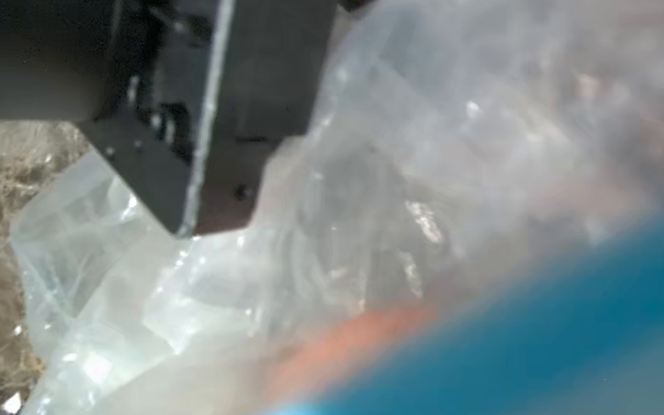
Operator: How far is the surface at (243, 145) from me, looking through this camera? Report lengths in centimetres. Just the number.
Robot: 8.1
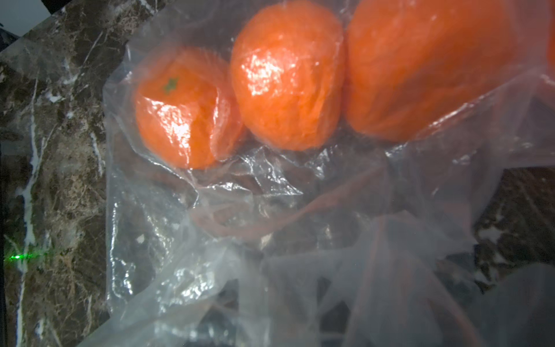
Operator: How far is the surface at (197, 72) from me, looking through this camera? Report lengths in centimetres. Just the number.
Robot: 10.6
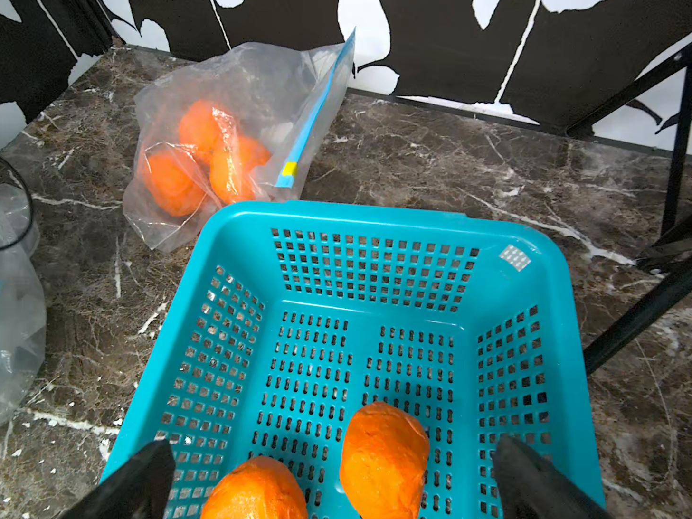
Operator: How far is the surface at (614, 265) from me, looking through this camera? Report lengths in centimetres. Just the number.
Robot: 33.2
